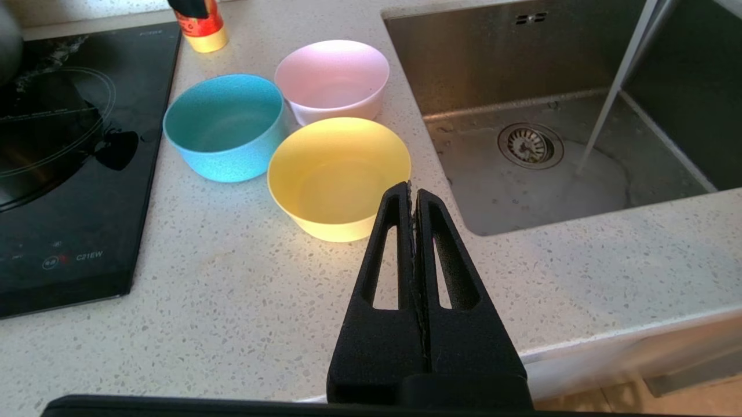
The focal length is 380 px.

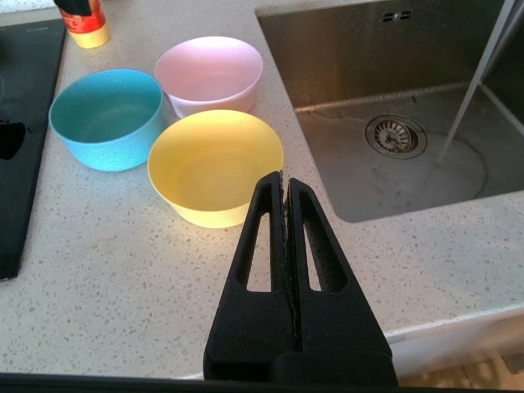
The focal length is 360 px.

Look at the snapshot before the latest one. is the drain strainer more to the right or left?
right
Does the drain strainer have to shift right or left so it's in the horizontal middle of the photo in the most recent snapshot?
left
